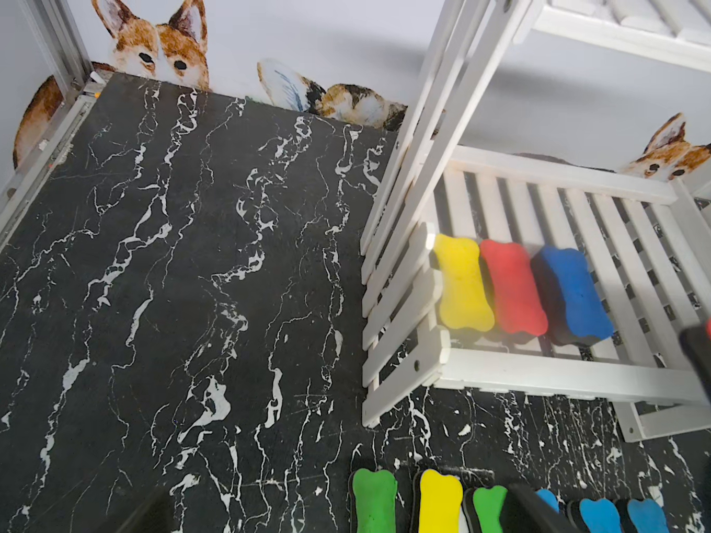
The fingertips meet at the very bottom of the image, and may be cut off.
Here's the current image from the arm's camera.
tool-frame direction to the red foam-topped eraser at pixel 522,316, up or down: down
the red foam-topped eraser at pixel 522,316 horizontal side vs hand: right
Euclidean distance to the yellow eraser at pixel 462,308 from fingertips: 16.0 cm
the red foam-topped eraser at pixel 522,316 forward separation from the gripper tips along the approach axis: 13.9 cm
